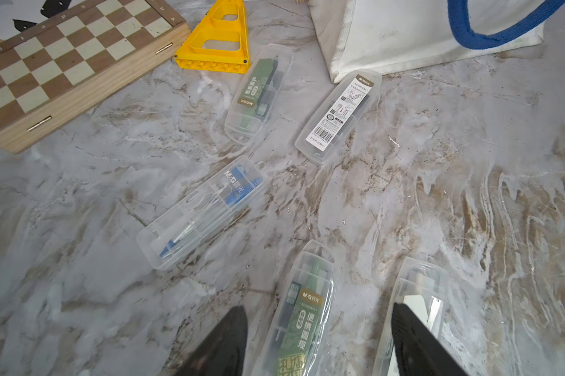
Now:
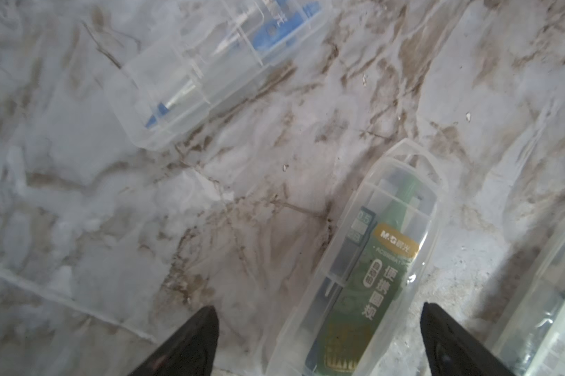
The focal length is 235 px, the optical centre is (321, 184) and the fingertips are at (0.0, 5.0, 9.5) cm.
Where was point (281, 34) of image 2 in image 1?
[241, 196]
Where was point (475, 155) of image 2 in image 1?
[351, 242]
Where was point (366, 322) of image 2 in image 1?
[300, 351]
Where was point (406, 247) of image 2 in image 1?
[317, 300]
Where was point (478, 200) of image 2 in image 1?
[357, 266]
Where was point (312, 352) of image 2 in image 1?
out of view
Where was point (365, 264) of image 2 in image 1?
[296, 314]
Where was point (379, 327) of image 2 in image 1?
[309, 353]
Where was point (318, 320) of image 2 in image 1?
[273, 361]
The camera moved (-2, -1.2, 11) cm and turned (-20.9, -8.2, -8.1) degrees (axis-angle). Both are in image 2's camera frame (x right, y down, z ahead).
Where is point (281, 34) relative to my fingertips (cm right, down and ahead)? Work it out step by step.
Match in image 1: (241, 196)
Lens distortion: small, but non-square pixels can throw off triangulation
Estimated depth ~ 12.6 cm
Right of the camera ~ -2.2 cm
Down from the camera ~ -7.6 cm
From the fingertips = (right, down, depth) - fingertips = (-2.2, -7.6, 12.6) - (0.0, 5.0, 9.5) = (-2.2, -12.6, 3.1) cm
Would closing now pinch that exact spot? no
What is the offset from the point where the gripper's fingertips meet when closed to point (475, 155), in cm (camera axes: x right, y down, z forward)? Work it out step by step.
Match in image 1: (351, 242)
Lens distortion: small
Without the rotation = (351, 242) rotated by (20.9, 8.2, 8.1) degrees = (383, 162)
Parallax in x = 383 - 475 = -92 px
Pixels from centre = 383 - 321 = 62 px
Depth = (focal length * move right - pixels from centre * move ahead) / parallax = (235 * (-2) - 62 * 11) / (-92) = (-470 - 682) / (-92) = -1152 / (-92) = 12.5 cm
Right of the camera = (x - centre x) * depth / focal length = (475 - 321) * 12.5 / 235 = 8.2 cm
Down from the camera = (y - centre y) * depth / focal length = (155 - 184) * 12.5 / 235 = -1.5 cm
From the fingertips = (right, down, depth) - fingertips = (8.2, -1.5, 12.5) - (0.0, 5.0, 9.5) = (8.2, -6.5, 3.0) cm
Would closing now pinch that exact spot? no
